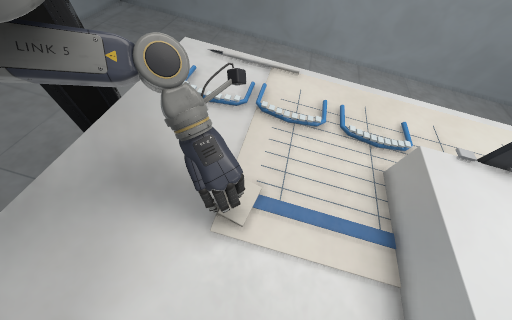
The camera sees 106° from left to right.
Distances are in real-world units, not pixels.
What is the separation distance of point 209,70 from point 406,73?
2.734 meters

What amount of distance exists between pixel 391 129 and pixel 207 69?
67.5cm

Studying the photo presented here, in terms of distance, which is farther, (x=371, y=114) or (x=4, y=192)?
(x=4, y=192)

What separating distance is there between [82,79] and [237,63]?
0.618 m

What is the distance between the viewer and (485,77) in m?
2.209

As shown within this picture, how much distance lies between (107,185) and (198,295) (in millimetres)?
301

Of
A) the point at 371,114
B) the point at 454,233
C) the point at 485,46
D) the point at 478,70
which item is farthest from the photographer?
the point at 478,70

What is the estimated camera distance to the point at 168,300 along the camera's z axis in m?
0.328

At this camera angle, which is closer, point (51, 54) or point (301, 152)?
point (51, 54)

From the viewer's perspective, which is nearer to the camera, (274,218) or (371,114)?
(274,218)

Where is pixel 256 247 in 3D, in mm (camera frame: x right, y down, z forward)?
(1, 179, 393)

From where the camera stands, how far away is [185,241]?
38.1 centimetres

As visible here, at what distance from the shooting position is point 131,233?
37.6cm

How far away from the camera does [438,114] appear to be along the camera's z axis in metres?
0.735

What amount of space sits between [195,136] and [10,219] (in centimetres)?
40.9

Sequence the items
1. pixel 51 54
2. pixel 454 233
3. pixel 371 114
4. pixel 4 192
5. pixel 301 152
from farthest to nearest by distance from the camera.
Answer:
pixel 4 192, pixel 371 114, pixel 301 152, pixel 454 233, pixel 51 54

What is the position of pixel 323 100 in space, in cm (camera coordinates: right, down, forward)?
(23.4, -20.6, 66.6)

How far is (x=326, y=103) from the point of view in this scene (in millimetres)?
653

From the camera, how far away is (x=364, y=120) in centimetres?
65.5

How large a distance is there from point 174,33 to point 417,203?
2.751 metres

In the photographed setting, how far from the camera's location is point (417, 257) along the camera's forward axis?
36.7 centimetres

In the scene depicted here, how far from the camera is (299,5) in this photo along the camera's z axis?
2100mm

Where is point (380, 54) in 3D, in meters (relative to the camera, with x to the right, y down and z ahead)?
(1.479, -1.254, 2.281)
